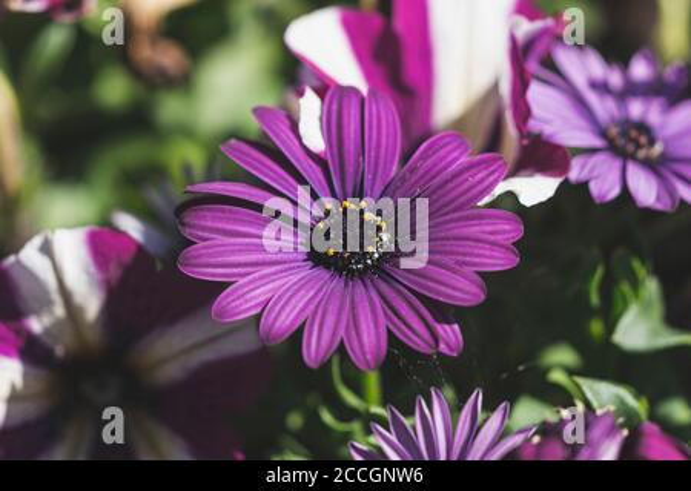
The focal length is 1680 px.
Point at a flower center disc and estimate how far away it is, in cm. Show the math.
Pixel: (352, 240)
Edges: (312, 235), (392, 243)
Size in pixels = sqrt((392 - 312)**2 + (243 - 235)**2) = 80 px
Actual size ~ 1.5 cm
Depth = focal length * actual size / size in pixels = 1680 * 1.5 / 80 = 31.5 cm
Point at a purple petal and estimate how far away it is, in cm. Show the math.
Pixel: (234, 258)
Edges: (178, 263), (303, 253)
Size in pixels = sqrt((303 - 178)**2 + (263 - 253)**2) = 125 px
Actual size ~ 2.1 cm
Depth = focal length * actual size / size in pixels = 1680 * 2.1 / 125 = 28.2 cm
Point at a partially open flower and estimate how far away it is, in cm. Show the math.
Pixel: (444, 433)
Edges: (350, 444), (533, 428)
Size in pixels = sqrt((533 - 350)**2 + (444 - 428)**2) = 184 px
Actual size ~ 3.3 cm
Depth = focal length * actual size / size in pixels = 1680 * 3.3 / 184 = 30.1 cm
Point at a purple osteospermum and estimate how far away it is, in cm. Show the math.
Pixel: (373, 273)
Edges: (192, 240), (521, 230)
Size in pixels = sqrt((521 - 192)**2 + (240 - 230)**2) = 329 px
Actual size ~ 5.8 cm
Depth = focal length * actual size / size in pixels = 1680 * 5.8 / 329 = 29.6 cm
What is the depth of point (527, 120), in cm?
32.2
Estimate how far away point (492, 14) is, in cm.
35.5
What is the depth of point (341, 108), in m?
0.308
